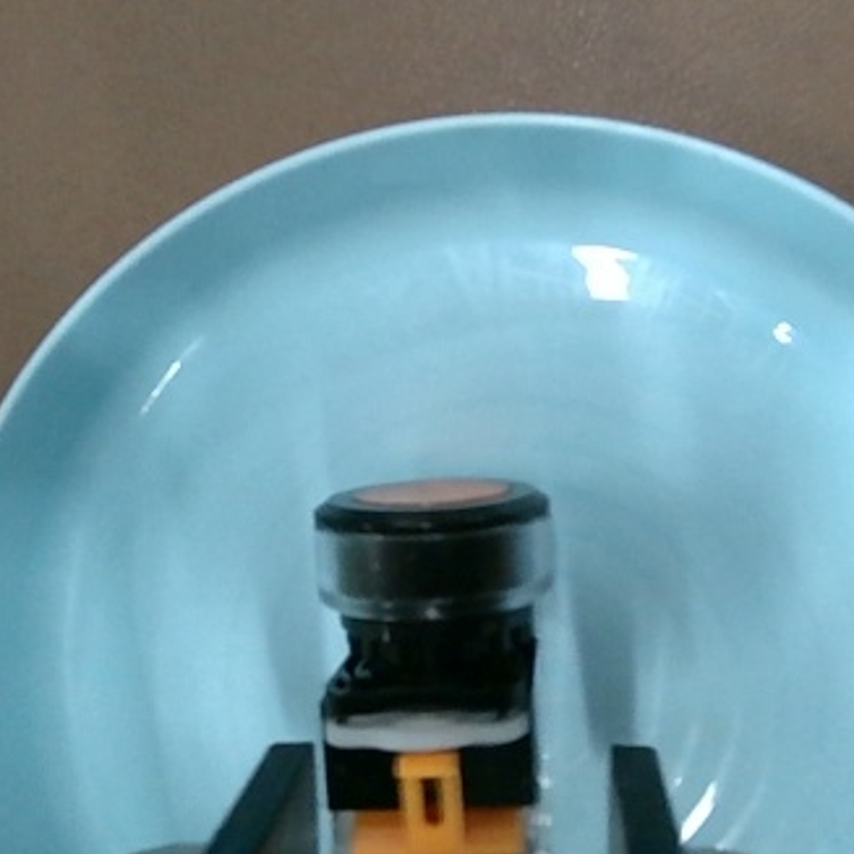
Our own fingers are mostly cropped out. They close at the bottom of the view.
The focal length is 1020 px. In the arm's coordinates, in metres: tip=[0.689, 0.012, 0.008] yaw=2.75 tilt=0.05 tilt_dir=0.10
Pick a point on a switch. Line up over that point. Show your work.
Switch: pixel (440, 560)
Where the gripper would land: (459, 834)
Offset right in the image ≈ 0.001 m
Offset up in the image ≈ 0.050 m
Image right, in the arm's axes = (cos(yaw), sin(yaw)) = (cos(2.75), sin(2.75)) = (-0.924, 0.382)
Image up, in the arm's axes = (-sin(yaw), cos(yaw)) = (-0.382, -0.924)
Move = offset right × image right + offset up × image up = 0.001 × (-0.924, 0.382) + 0.050 × (-0.382, -0.924) = (-0.020, -0.046) m
New position = tip + move = (0.689, 0.012) + (-0.020, -0.046) = (0.669, -0.034) m
Length of the move = √((-0.020)² + (-0.046)²) = 0.050 m
Lined up before the move (within 0.02 m)? 0.050 ≥ 0.02, so no
